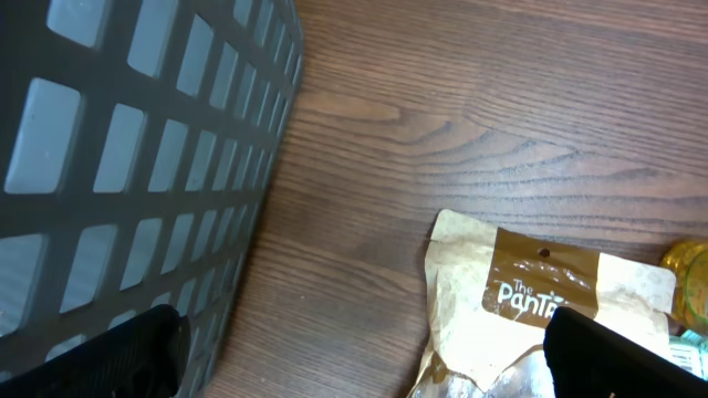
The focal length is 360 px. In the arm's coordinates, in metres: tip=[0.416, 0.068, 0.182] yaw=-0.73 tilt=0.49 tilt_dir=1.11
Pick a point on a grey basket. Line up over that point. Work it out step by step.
Grey basket: pixel (151, 83)
Where the gripper would land: (387, 247)
Gap right in the image ~ -0.067 m
Gap up in the image ~ 0.070 m
Image right, in the arm's axes = (cos(yaw), sin(yaw)) = (cos(-0.73), sin(-0.73)) = (0.745, -0.667)
Image up, in the arm's axes = (-sin(yaw), cos(yaw)) = (0.667, 0.745)
Move = gap right * image right + gap up * image up = -0.067 * (0.745, -0.667) + 0.070 * (0.667, 0.745) = (-0.003, 0.097) m
Target = tip + move = (0.416, 0.068) + (-0.003, 0.097) = (0.413, 0.165) m
Distance to move = sqrt((-0.003)**2 + 0.097**2) = 0.097 m
Lined up before the move (within 0.02 m)? 0.097 >= 0.02, so no
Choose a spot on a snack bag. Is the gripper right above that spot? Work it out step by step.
Snack bag: pixel (502, 275)
Where the gripper would land: (387, 247)
Gap right in the image ~ 0.078 m
Gap up in the image ~ -0.014 m
Image right, in the arm's axes = (cos(yaw), sin(yaw)) = (cos(-0.73), sin(-0.73)) = (0.745, -0.667)
Image up, in the arm's axes = (-sin(yaw), cos(yaw)) = (0.667, 0.745)
Move = gap right * image right + gap up * image up = 0.078 * (0.745, -0.667) + (-0.014) * (0.667, 0.745) = (0.049, -0.062) m
Target = tip + move = (0.416, 0.068) + (0.049, -0.062) = (0.465, 0.006) m
Distance to move = sqrt(0.049**2 + (-0.062)**2) = 0.079 m
Lined up (within 0.02 m)? 0.079 >= 0.02, so no
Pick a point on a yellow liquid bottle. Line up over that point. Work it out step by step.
Yellow liquid bottle: pixel (684, 260)
Where the gripper would land: (387, 247)
Gap right in the image ~ 0.193 m
Gap up in the image ~ 0.000 m
Image right, in the arm's axes = (cos(yaw), sin(yaw)) = (cos(-0.73), sin(-0.73)) = (0.745, -0.667)
Image up, in the arm's axes = (-sin(yaw), cos(yaw)) = (0.667, 0.745)
Move = gap right * image right + gap up * image up = 0.193 * (0.745, -0.667) + 0.000 * (0.667, 0.745) = (0.144, -0.129) m
Target = tip + move = (0.416, 0.068) + (0.144, -0.129) = (0.560, -0.061) m
Distance to move = sqrt(0.144**2 + (-0.129)**2) = 0.193 m
Lined up before the move (within 0.02 m)? 0.193 >= 0.02, so no
